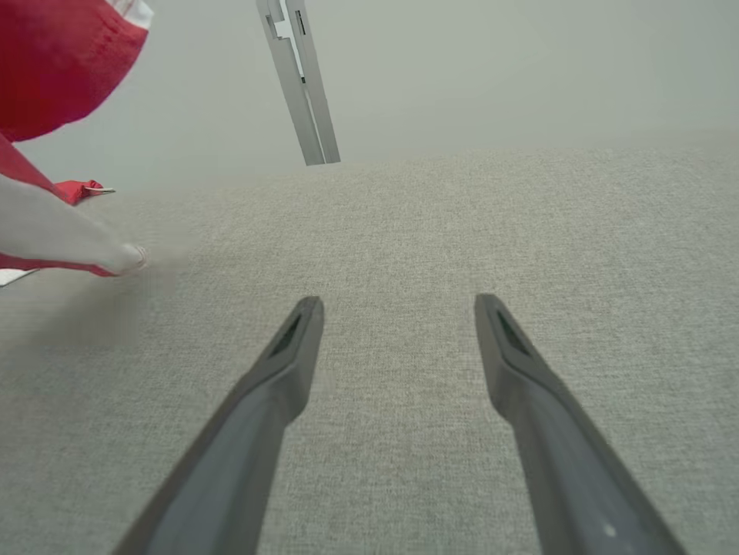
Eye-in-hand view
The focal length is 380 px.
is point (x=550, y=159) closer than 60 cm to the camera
yep
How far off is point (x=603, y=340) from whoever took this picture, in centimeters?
18.1 cm.
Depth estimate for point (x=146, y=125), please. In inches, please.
Point (x=146, y=125) sits about 30.7 in away.
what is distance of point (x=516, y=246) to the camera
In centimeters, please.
Somewhere near 24.4 cm.
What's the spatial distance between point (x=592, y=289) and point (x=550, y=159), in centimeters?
Somewhere around 18.6 cm.
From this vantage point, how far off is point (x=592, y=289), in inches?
I'd say 8.1 in.
